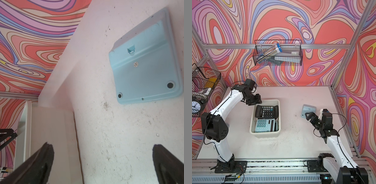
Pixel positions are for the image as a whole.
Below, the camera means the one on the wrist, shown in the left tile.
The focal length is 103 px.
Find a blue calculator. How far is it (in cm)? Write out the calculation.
Location: (147, 71)
Endpoints: (110, 63), (176, 51)
Apparent size = sqrt((176 - 110)^2 + (63 - 51)^2) = 67 px
Physical size ≈ 11.9 cm
Distance = focal length * physical size / apparent size = 103 * 11.9 / 67 = 18.3 cm
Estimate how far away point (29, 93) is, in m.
0.840
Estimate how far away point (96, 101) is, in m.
0.299
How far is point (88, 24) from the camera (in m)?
0.383
